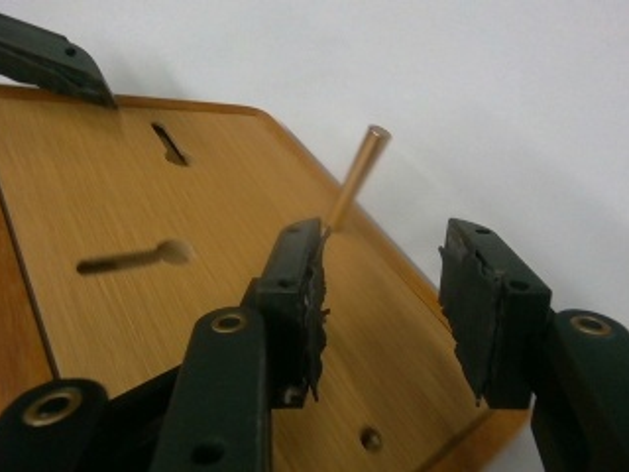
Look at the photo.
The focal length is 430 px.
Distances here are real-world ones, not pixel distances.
distance from the spot at (476,294) to the spot at (464,433) is roughly 0.06 m
Going straight from the spot at (285,272) to the spot at (618,213) covers 0.15 m.
From the viewpoint of this photo, the spot at (610,248) is 0.15 m away.
The difference in camera distance, the spot at (557,118) minus the spot at (464,433), is 0.07 m.
Seen from the camera, of the spot at (476,294) and the spot at (618,213) the further one is the spot at (618,213).
The spot at (154,402) has a depth from the camera of 0.06 m.
